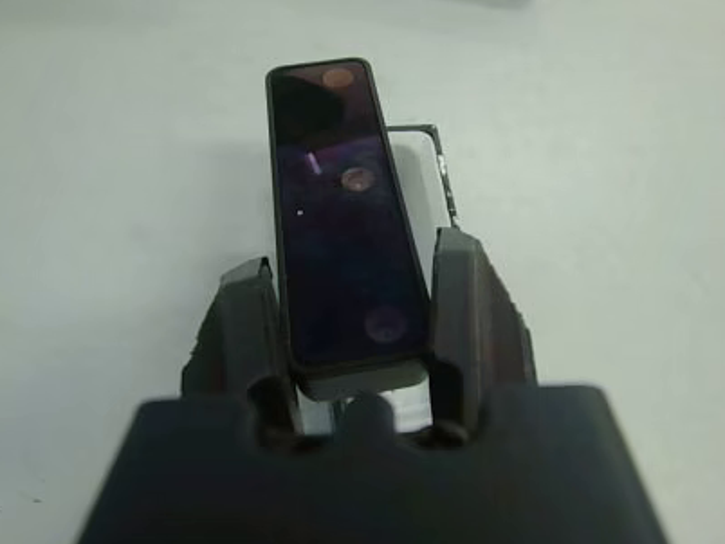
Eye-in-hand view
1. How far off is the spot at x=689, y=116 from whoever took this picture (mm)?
about 230 mm
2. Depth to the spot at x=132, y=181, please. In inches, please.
about 7.5 in
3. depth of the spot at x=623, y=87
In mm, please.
about 231 mm
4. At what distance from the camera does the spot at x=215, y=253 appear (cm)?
about 18.6 cm
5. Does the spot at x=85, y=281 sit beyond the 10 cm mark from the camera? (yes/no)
yes
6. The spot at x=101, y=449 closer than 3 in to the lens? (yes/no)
no
